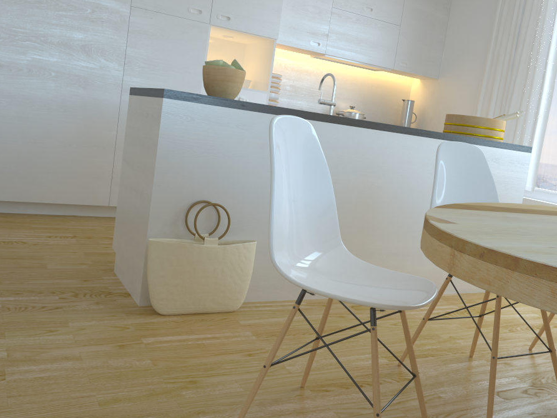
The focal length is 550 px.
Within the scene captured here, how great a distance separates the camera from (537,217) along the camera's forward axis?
1.41 metres

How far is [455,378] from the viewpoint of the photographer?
7.08 ft

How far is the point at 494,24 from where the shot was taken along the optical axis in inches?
194

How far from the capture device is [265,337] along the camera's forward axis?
2.30 meters

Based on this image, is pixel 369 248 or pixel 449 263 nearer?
pixel 449 263

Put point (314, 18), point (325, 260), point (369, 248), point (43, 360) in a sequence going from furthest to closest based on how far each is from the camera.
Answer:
point (314, 18) > point (369, 248) > point (43, 360) > point (325, 260)

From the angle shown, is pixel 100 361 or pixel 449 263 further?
pixel 100 361

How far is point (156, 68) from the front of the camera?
13.3 ft

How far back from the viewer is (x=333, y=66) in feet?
17.8

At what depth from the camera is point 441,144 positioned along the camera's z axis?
2171 millimetres

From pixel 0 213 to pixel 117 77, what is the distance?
1.24m

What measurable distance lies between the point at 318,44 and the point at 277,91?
0.56m

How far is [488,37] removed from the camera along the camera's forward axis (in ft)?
16.6

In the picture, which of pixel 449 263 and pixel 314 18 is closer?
pixel 449 263

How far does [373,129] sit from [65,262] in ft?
5.76

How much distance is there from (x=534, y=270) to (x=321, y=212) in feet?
3.20

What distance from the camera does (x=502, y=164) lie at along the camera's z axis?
338 centimetres

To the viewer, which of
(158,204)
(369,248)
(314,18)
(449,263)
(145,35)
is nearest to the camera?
(449,263)

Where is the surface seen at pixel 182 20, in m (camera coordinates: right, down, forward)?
(-0.72, -1.41, 4.06)

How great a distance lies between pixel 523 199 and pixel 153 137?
345cm

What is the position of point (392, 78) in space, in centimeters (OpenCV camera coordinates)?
(121, -139, 581)

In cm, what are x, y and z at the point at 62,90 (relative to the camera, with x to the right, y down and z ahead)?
(-149, -82, 377)

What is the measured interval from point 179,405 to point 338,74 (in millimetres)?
4357
